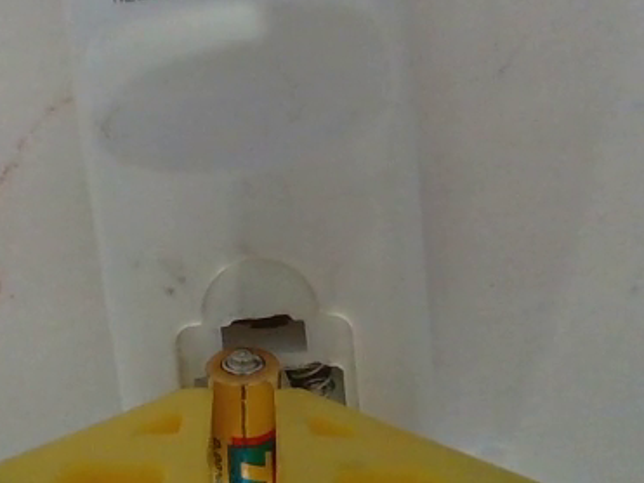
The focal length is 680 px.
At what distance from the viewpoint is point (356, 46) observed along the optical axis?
3.55 inches

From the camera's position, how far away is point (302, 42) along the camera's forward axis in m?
0.089

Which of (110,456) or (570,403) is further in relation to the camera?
(570,403)

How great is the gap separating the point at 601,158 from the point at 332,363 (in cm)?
5.4

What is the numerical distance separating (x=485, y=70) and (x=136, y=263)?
0.062m

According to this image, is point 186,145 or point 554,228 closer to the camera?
point 186,145

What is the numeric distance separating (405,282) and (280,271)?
18mm

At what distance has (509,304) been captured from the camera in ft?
0.390

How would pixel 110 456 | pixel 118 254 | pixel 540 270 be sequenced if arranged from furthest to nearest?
1. pixel 540 270
2. pixel 118 254
3. pixel 110 456

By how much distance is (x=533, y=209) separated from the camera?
115mm

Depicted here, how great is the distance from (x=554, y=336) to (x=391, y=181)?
45mm

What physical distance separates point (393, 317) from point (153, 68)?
4.8 cm

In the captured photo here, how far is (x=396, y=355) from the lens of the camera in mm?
102

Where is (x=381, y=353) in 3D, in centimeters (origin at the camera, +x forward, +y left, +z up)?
(10.1, -0.8, -1.6)

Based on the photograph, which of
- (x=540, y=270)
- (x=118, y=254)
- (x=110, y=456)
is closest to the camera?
(x=110, y=456)

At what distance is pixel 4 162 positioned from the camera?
0.109m

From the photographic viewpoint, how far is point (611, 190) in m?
0.115

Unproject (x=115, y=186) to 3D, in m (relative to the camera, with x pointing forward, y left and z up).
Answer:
(0.094, 0.029, 0.008)

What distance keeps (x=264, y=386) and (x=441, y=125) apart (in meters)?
0.050

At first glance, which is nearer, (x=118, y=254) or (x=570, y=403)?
(x=118, y=254)

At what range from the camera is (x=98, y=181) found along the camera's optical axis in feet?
0.313

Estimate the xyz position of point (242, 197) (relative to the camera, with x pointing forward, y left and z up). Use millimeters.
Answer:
(94, 11, 6)

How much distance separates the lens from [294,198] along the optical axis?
3.71 inches
